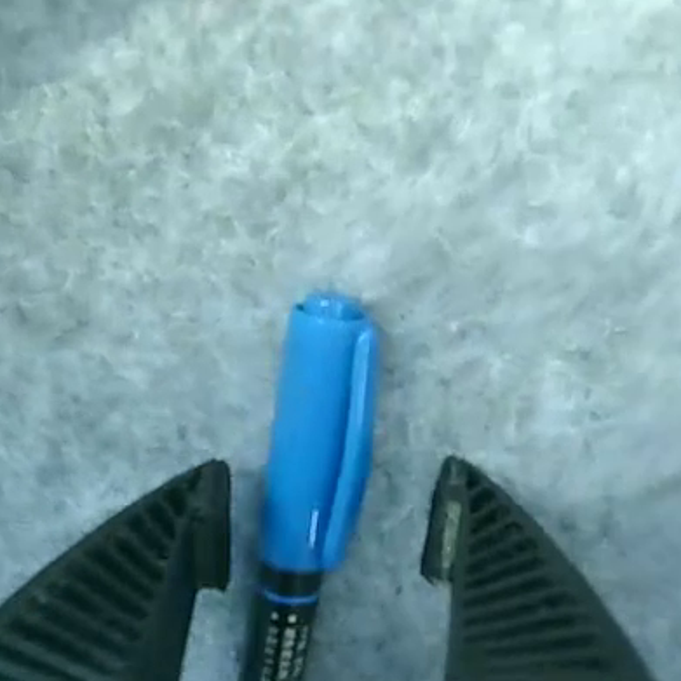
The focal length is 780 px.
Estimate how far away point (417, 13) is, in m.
0.108
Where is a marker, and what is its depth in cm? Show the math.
Location: (317, 425)
Edge pixels: (261, 521), (351, 533)
Size in pixels = √((351 - 261)² + (533 - 521)²) = 91 px
Actual size ≈ 1.4 cm
Depth = focal length × actual size / size in pixels = 780 × 1.4 / 91 = 12.0 cm
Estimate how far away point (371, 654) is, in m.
0.129
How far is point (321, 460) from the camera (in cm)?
11.5
